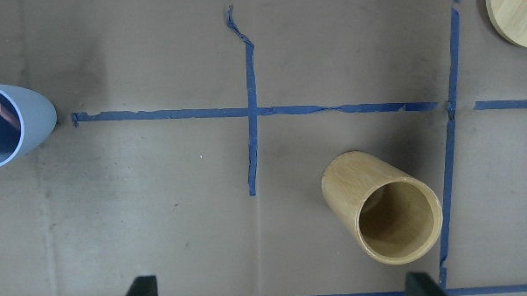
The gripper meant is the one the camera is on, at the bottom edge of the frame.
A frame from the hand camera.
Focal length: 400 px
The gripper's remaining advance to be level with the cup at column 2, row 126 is 29 cm.
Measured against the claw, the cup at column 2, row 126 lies left.
